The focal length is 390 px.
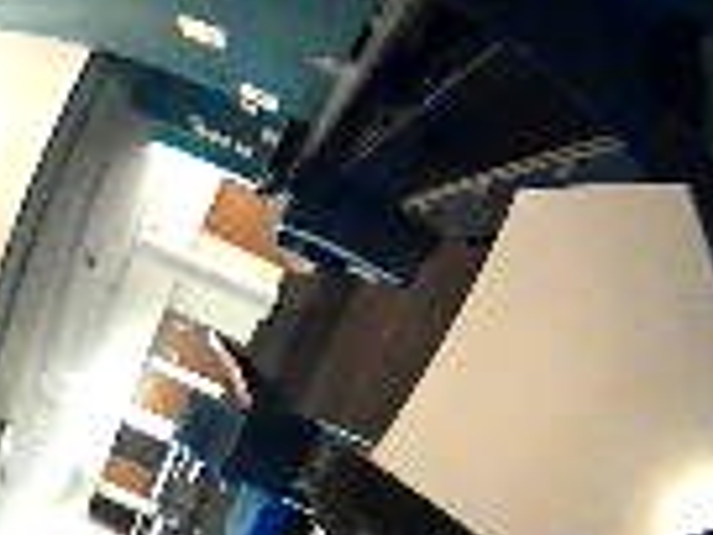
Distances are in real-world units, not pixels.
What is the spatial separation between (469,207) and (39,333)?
4.42 metres

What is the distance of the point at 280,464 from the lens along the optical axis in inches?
67.82

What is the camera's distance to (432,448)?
60.8cm

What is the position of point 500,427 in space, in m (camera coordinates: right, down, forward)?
(0.203, 0.199, 0.515)

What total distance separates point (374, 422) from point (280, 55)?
2.36 m

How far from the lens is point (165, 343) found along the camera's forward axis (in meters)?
5.73

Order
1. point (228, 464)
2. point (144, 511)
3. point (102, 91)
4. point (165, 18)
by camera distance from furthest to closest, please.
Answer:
1. point (144, 511)
2. point (102, 91)
3. point (165, 18)
4. point (228, 464)

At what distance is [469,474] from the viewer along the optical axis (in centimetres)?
50.8

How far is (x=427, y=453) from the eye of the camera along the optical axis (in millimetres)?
611

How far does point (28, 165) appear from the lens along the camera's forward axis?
107.63 inches

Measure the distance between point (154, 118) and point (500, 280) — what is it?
5226 mm

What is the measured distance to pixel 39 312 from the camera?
3.39 metres

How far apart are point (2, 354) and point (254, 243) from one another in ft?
13.45

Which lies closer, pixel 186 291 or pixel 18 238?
pixel 18 238

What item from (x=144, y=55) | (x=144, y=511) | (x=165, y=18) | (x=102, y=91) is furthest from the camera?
(x=144, y=511)

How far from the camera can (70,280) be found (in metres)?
3.95

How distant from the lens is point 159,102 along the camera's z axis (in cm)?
420.2

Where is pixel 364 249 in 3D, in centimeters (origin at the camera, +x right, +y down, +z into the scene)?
(5.8, -12.9, 288.2)

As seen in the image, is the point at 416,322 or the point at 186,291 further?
the point at 186,291

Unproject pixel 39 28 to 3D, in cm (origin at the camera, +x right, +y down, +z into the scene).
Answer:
(-236.0, -223.5, 245.1)

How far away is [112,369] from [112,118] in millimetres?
3869

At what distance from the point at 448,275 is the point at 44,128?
3500mm

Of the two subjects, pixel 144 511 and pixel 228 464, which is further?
pixel 144 511
